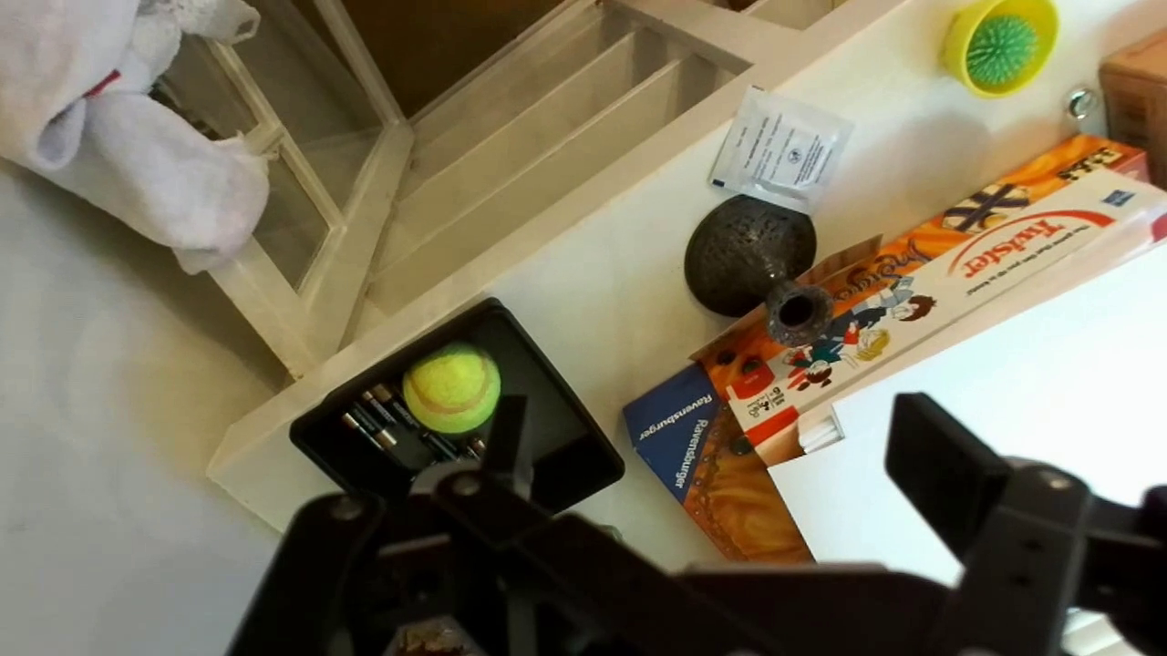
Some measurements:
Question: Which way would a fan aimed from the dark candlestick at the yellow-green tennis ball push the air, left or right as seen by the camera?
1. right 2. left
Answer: 2.

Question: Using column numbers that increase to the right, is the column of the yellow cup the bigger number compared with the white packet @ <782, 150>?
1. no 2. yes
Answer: 2.

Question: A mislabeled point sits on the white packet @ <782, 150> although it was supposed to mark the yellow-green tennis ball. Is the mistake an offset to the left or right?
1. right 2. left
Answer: 1.

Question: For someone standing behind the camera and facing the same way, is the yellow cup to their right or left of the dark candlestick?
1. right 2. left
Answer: 1.

